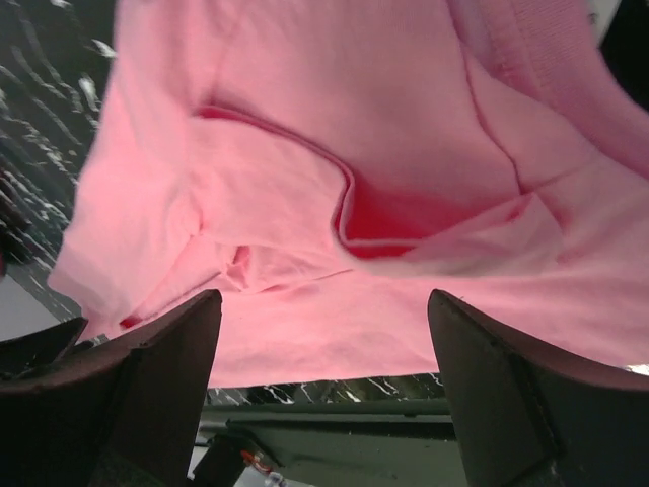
Question: If you measured straight from pixel 244,160 to pixel 98,17 with a ruler, what would you get?
Answer: roughly 10.7cm

Question: Looking at this photo, what's the depth of pixel 221,53?
Answer: Close to 15.9cm.

Question: Which one is closer up, pixel 244,160 or pixel 259,56?
Answer: That's pixel 259,56.

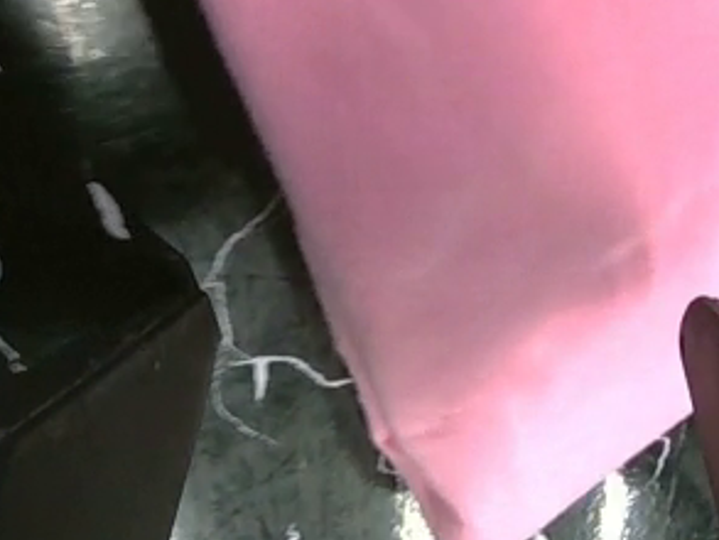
Question: If you measured straight from pixel 425,425 to pixel 177,175 with a ruler, what would you get?
Answer: roughly 6.0cm

Question: Looking at this photo, what's the depth of pixel 384,487?
Answer: Close to 19.4cm.

Question: Which one is closer up, pixel 712,526 or pixel 425,425?
Answer: That's pixel 425,425.

